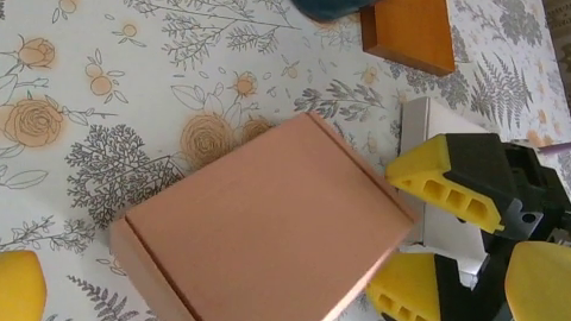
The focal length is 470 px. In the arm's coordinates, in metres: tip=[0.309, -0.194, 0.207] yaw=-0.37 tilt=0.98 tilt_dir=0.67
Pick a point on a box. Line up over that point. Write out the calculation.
Box: pixel (246, 255)
Going straight down, the gripper lands at: (53, 269)
Error right in the picture ≈ 0.076 m
Error up in the picture ≈ 0.006 m
Picture right, in the arm's axes = (cos(yaw), sin(yaw)) = (cos(-0.37), sin(-0.37)) = (0.932, -0.362)
Picture up, in the arm's axes = (-sin(yaw), cos(yaw)) = (0.362, 0.932)
Move = error right × picture right + error up × picture up = 0.076 × (0.932, -0.362) + 0.006 × (0.362, 0.932) = (0.073, -0.022) m
New position = tip + move = (0.309, -0.194) + (0.073, -0.022) = (0.382, -0.216) m
Length of the move = √(0.073² + (-0.022)²) = 0.076 m
Lined up before the move (within 0.02 m)? 0.076 ≥ 0.02, so no
